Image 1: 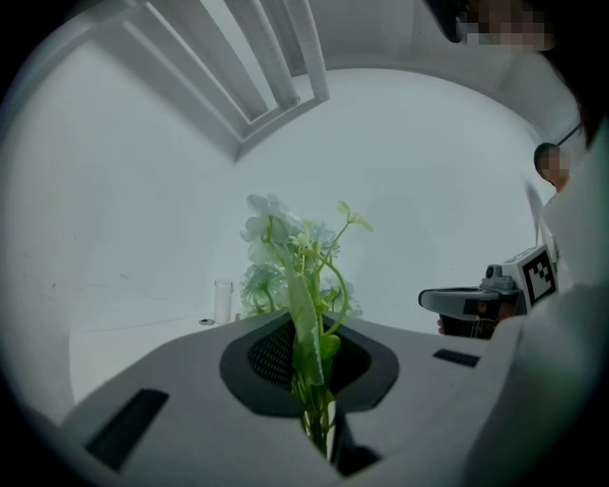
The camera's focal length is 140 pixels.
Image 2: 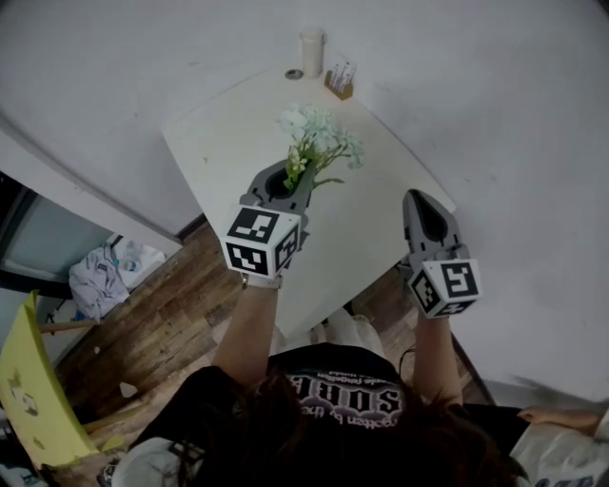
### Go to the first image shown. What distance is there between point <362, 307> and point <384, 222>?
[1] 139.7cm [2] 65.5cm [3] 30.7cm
[3]

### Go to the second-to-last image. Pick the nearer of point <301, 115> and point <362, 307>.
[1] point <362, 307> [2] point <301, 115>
[1]

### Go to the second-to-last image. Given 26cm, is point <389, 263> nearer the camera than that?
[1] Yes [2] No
[2]

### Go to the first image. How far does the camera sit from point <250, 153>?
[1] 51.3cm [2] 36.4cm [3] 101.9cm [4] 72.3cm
[4]

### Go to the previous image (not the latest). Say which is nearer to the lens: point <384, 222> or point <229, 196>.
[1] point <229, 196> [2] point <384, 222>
[2]

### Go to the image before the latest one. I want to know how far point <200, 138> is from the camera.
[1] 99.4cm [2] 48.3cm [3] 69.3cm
[2]

